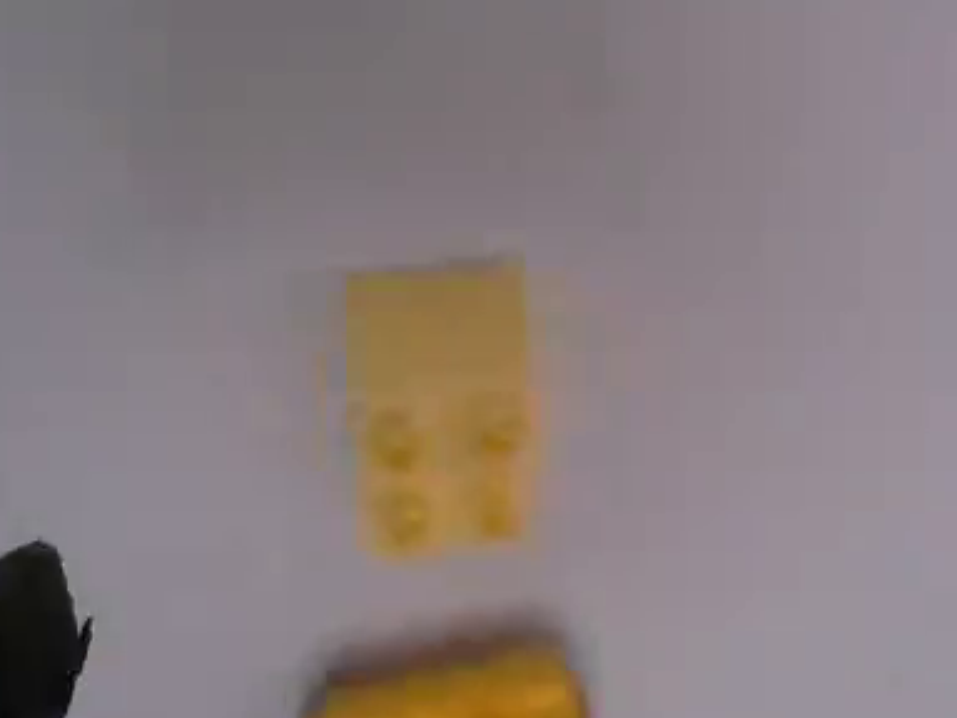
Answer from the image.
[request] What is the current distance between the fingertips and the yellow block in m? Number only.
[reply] 0.075
